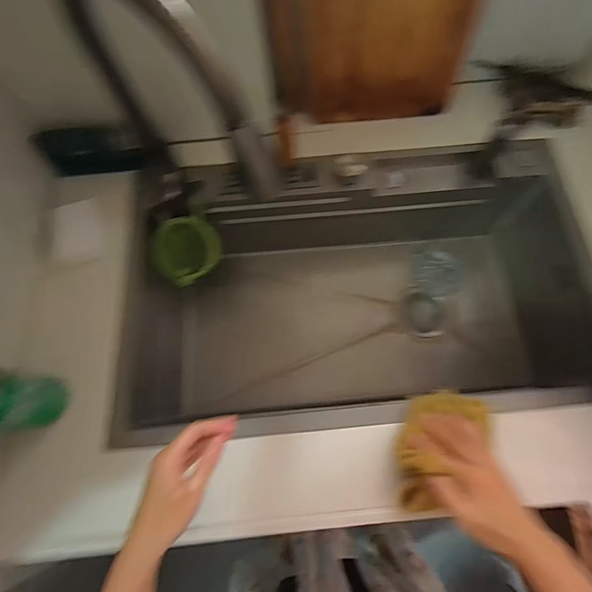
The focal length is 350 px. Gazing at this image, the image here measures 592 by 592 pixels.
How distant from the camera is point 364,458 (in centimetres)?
47.9

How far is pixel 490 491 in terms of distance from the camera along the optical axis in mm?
377

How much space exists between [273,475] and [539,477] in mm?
430

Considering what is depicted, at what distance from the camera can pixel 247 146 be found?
357 mm

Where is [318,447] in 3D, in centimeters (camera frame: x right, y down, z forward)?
(3.1, 20.1, 48.0)

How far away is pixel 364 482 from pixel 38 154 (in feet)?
2.358

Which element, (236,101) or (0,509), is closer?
(236,101)

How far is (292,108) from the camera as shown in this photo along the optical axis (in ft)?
1.968

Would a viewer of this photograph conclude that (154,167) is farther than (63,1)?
Yes

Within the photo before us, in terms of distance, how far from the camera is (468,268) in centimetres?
67.7

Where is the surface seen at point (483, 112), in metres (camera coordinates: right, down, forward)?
(0.337, -0.330, 0.596)

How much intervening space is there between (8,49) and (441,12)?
2.130 ft

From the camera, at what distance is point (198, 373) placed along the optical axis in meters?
0.682

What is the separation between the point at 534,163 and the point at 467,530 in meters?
0.550

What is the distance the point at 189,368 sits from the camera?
0.681m

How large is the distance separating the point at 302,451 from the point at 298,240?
38.0 centimetres

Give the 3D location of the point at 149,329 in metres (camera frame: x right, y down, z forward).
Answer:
(-0.279, 0.062, 0.698)

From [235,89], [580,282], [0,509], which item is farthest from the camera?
[580,282]

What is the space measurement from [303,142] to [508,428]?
594 millimetres

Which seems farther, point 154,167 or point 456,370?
point 456,370

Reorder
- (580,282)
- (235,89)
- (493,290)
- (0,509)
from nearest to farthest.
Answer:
(235,89)
(0,509)
(580,282)
(493,290)

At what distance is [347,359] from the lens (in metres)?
0.739

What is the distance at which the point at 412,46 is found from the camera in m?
0.508
